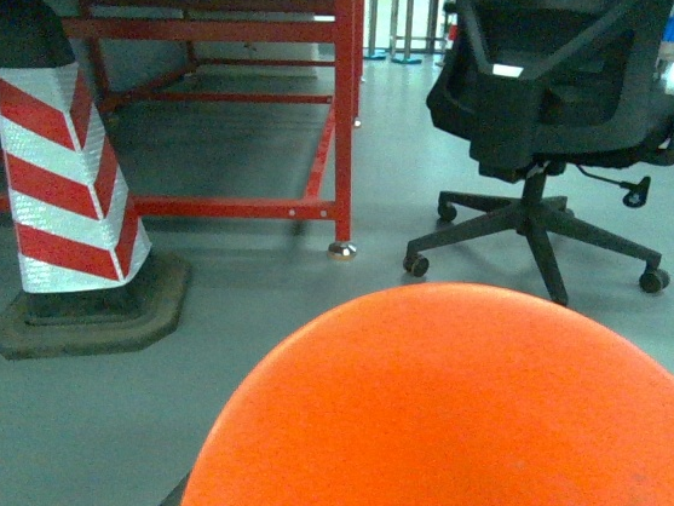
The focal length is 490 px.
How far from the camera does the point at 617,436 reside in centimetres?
7.0

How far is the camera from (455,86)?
110.0 centimetres

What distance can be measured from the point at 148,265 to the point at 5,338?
314 mm

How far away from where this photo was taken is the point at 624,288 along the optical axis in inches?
46.85

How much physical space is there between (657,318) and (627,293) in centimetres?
10.7

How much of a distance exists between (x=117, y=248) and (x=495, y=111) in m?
0.79

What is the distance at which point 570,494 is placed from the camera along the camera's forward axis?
2.59 inches

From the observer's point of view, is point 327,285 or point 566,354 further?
point 327,285

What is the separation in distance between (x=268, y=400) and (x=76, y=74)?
1.03 meters

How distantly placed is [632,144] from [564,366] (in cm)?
96.0

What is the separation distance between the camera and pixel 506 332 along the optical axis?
0.264 ft

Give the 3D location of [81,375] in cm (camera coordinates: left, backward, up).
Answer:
(48.2, -92.7, -23.3)

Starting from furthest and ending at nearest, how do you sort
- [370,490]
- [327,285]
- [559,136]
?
[327,285] > [559,136] > [370,490]

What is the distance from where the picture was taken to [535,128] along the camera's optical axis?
3.038ft

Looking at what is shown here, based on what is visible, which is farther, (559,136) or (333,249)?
(333,249)

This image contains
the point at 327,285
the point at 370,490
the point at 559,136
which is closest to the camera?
the point at 370,490

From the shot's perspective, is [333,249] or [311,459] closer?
[311,459]

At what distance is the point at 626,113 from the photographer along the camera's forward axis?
2.838ft

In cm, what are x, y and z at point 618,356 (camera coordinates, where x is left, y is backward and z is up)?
(-4.6, -7.8, -1.7)

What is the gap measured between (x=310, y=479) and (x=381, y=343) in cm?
2.4

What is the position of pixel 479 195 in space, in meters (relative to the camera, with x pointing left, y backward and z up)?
(-0.411, -1.406, 0.166)

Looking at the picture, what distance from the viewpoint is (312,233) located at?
4.788ft

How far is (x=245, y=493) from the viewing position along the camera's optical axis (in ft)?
0.23
